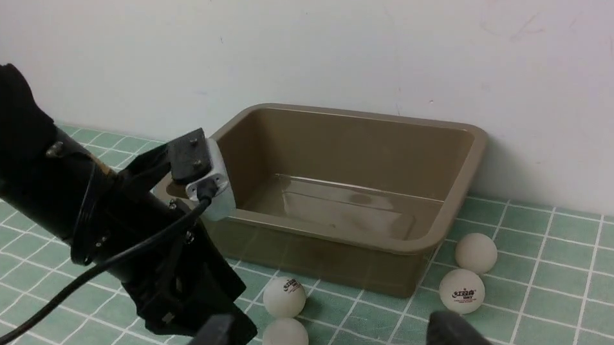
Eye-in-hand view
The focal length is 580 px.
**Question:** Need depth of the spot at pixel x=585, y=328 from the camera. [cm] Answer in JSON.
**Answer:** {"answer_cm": 49.1}

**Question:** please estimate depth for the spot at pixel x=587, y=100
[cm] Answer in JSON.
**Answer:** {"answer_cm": 56.4}

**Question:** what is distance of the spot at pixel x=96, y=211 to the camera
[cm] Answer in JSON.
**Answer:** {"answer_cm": 37.0}

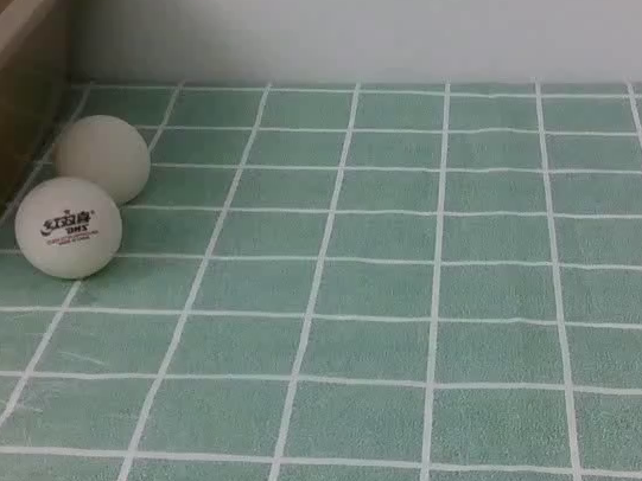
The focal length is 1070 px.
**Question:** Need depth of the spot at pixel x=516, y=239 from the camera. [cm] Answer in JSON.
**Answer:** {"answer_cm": 44.0}

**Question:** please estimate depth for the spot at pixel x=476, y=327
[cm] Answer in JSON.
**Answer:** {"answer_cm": 39.1}

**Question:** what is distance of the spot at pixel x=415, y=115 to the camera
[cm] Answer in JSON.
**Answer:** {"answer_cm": 54.5}

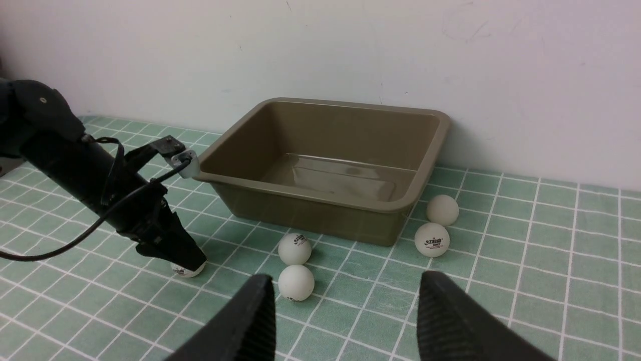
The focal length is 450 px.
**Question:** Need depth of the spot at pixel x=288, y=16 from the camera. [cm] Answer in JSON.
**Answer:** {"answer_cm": 64.9}

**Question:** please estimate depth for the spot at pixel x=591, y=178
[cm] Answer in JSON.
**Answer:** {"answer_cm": 59.8}

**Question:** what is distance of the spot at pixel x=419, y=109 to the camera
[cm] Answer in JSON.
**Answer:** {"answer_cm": 64.1}

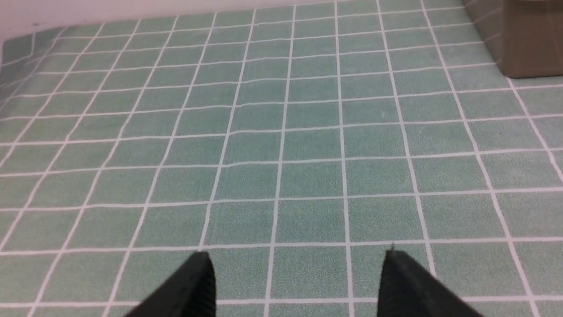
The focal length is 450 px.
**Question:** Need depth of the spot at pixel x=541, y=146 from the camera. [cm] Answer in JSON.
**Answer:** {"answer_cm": 32.2}

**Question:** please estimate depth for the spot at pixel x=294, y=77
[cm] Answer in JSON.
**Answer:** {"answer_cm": 42.1}

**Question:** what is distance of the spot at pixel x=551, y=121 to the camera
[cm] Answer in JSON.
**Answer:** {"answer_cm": 34.1}

